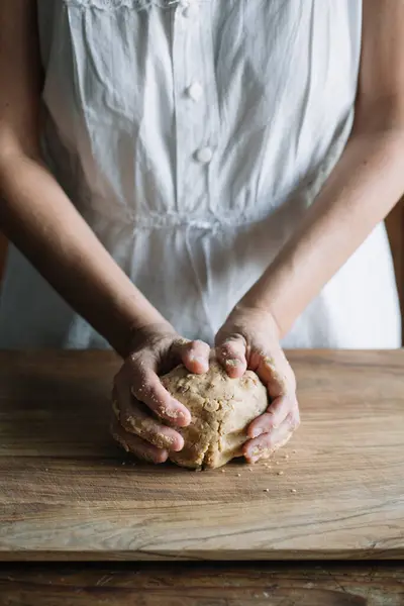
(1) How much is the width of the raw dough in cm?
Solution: 10.5 cm
